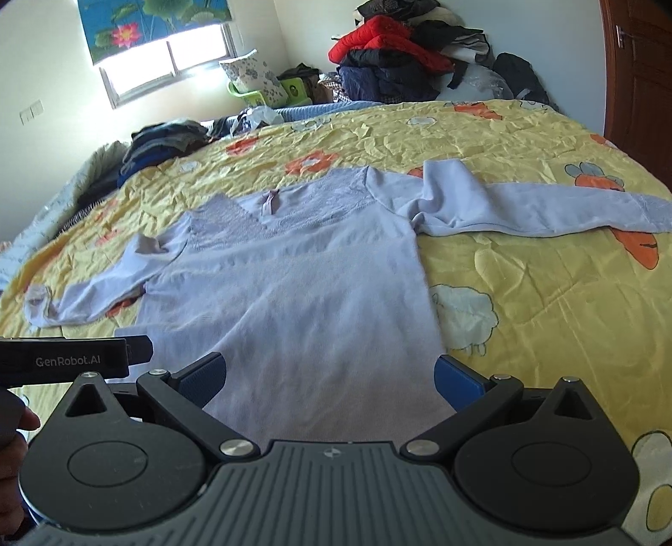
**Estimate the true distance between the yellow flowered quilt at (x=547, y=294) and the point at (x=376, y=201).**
21 centimeters.

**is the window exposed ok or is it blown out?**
it's blown out, the glass looks almost pure white.

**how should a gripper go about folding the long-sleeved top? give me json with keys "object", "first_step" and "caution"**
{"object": "long-sleeved top", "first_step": "pinch one sleeve near the cuff and fold it in across the body", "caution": "grip only the top's fabric so the bedding underneath isn't pulled up too"}

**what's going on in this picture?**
a pale long-sleeved top is spread out on a yellow patterned quilt in front of a two-jawed gripper, with piles of clothes and a window in the background.

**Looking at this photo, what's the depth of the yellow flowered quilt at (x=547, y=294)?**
20 centimeters.

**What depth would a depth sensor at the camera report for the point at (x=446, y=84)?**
144 centimeters.

